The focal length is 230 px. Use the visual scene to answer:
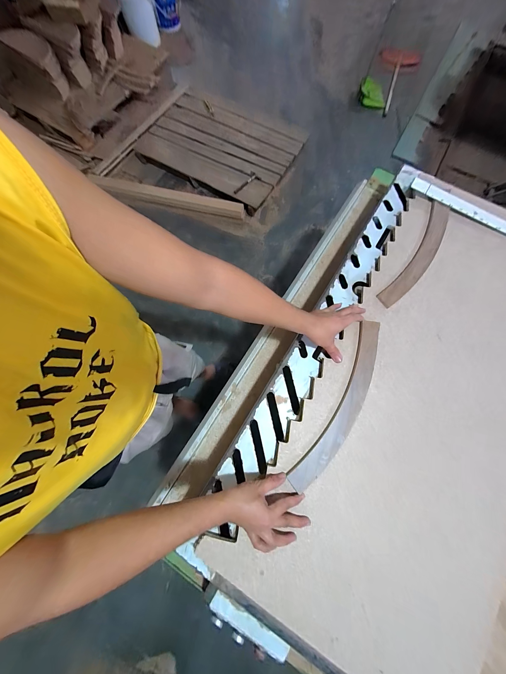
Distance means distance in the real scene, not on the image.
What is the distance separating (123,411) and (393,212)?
91.6 centimetres

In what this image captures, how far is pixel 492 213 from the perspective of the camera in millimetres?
700

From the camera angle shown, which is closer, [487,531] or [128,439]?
[128,439]

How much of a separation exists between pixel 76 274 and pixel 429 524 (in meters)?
0.769

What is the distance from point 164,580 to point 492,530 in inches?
65.16

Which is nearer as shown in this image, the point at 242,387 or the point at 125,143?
the point at 242,387

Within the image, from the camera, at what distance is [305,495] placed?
51.7cm

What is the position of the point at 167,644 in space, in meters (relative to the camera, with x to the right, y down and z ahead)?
(-0.412, 1.494, 1.134)

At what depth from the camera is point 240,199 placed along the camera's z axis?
1723 mm

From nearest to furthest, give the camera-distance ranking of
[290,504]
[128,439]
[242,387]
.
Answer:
[128,439]
[290,504]
[242,387]

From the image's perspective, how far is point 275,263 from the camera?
1819mm

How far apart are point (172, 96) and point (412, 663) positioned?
3.206m

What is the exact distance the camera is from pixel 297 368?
0.618 meters

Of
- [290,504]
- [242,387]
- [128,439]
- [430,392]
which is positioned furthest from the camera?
[242,387]

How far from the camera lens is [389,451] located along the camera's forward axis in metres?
0.544

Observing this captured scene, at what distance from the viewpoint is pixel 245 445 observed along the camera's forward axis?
0.569 metres

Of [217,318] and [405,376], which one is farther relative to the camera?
[217,318]

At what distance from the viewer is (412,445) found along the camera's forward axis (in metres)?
0.547

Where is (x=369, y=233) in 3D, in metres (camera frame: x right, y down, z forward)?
(0.361, -0.323, 0.728)

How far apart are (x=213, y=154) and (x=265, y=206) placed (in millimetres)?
586

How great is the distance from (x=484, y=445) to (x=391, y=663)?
472 millimetres

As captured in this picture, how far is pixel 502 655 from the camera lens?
452 mm

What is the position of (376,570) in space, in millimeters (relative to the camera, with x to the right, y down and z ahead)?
(258, 490, 490)
